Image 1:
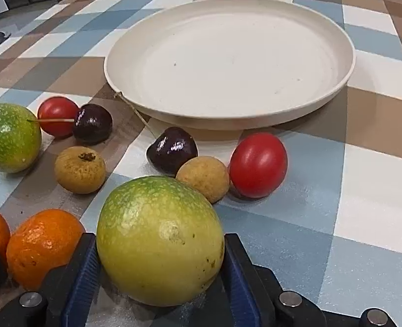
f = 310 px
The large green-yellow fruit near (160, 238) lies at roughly 4.0 inches from the camera.
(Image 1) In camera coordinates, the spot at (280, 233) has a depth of 6.0 inches.
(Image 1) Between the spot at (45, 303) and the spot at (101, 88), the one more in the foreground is the spot at (45, 303).
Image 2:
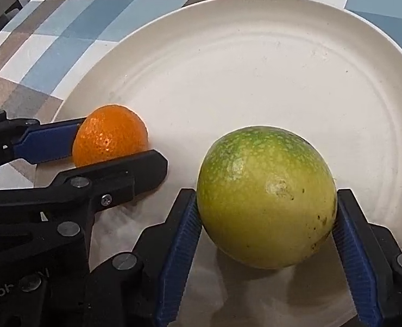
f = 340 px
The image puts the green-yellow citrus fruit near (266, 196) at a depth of 4.1 inches.
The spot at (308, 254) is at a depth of 4.3 inches.
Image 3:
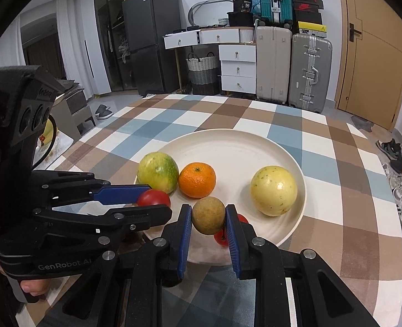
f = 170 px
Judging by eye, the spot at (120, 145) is 13.4 inches from the camera.
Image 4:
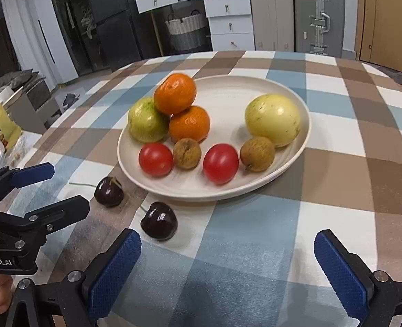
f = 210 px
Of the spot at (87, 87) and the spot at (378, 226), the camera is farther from the spot at (87, 87).
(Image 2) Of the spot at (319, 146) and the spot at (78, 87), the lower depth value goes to the spot at (319, 146).
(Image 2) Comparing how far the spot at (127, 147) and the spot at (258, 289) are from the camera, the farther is the spot at (127, 147).
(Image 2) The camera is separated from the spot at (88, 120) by 6.4 inches.
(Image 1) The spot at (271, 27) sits 11.4 inches from the camera.
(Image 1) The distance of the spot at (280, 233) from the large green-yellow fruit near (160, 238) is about 3.0 inches.
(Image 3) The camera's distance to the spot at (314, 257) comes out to 2.4 inches.
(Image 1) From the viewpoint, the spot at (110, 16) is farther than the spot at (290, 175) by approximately 8.9 inches.
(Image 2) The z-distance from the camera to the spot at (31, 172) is 8.9 inches.
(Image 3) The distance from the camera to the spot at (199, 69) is 75.1 inches.
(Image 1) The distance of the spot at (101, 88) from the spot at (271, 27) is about 7.2 inches.
